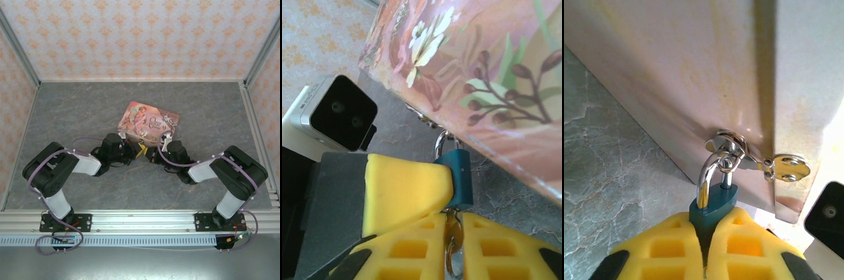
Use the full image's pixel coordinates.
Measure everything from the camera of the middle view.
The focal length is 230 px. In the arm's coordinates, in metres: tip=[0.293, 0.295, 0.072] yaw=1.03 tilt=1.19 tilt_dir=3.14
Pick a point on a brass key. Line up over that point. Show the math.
Brass key: pixel (453, 229)
Spot straight below the gripper: (534, 230)
Error right in the image ≈ 0.005 m (as if seen from straight overhead; perspective puts the point's pixel left of the landing spot)
Error up in the image ≈ -0.003 m
Image right, in the arm's axes = (cos(yaw), sin(yaw)) = (cos(1.03), sin(1.03)) = (0.515, 0.857)
Image up, in the arm's axes = (-sin(yaw), cos(yaw)) = (-0.857, 0.515)
Move = error right * image right + error up * image up = 0.005 * (0.515, 0.857) + (-0.003) * (-0.857, 0.515) = (0.005, 0.003) m
Target = tip + move = (0.293, 0.295) + (0.005, 0.003) = (0.298, 0.298) m
Length of the move = sqrt(0.005^2 + 0.003^2) = 0.006 m
Lined up to begin with (within 0.02 m)? 0.006 < 0.02, so yes
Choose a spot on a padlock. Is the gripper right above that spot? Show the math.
Padlock: pixel (460, 175)
Spot straight below the gripper: (534, 230)
Error right in the image ≈ 0.004 m
Error up in the image ≈ 0.020 m
Image right, in the arm's axes = (cos(yaw), sin(yaw)) = (cos(1.03), sin(1.03)) = (0.515, 0.857)
Image up, in the arm's axes = (-sin(yaw), cos(yaw)) = (-0.857, 0.515)
Move = error right * image right + error up * image up = 0.004 * (0.515, 0.857) + 0.020 * (-0.857, 0.515) = (-0.015, 0.014) m
Target = tip + move = (0.293, 0.295) + (-0.015, 0.014) = (0.278, 0.309) m
Length of the move = sqrt((-0.015)^2 + 0.014^2) = 0.021 m
Lined up (within 0.02 m)? 0.021 >= 0.02, so no
